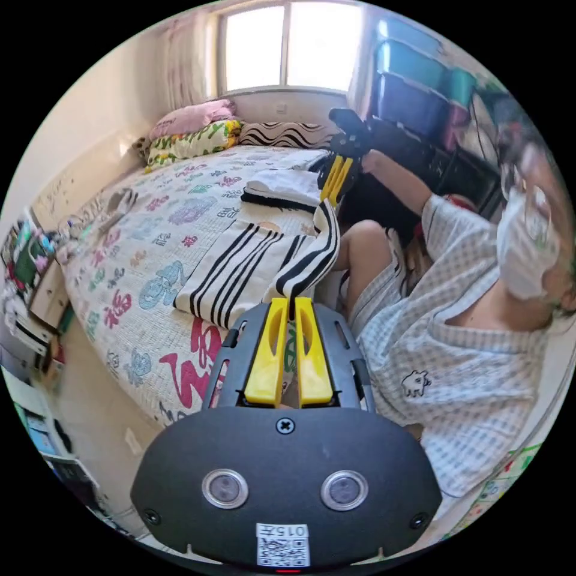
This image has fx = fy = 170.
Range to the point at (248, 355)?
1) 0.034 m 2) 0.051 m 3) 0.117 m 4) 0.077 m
4
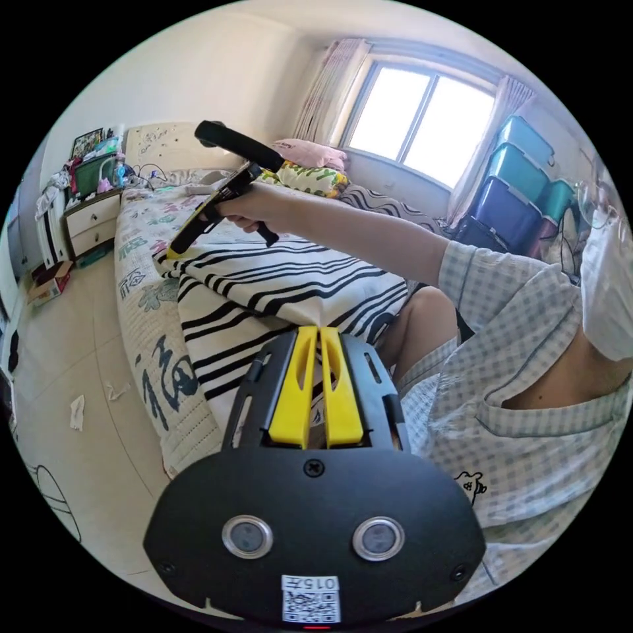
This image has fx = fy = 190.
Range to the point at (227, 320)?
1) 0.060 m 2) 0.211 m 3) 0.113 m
2
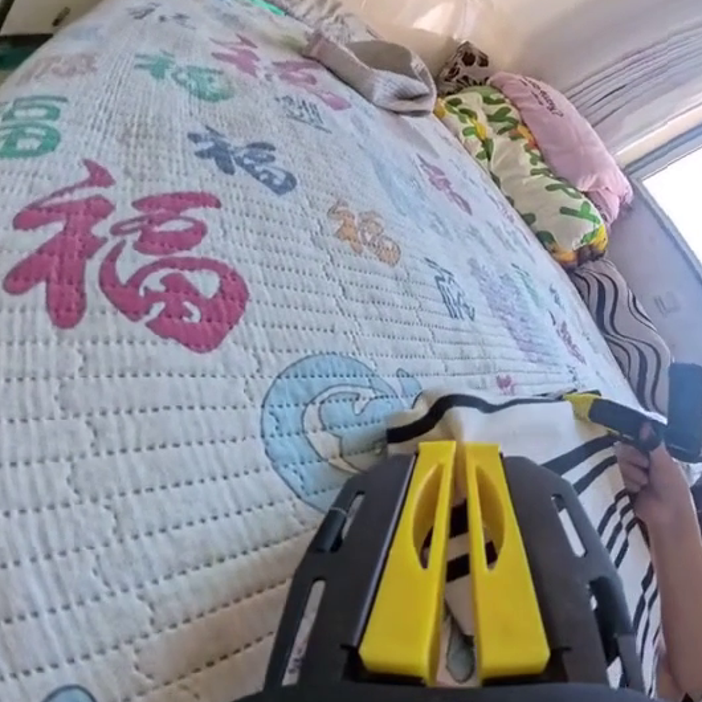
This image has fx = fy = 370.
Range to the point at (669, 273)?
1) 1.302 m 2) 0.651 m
1
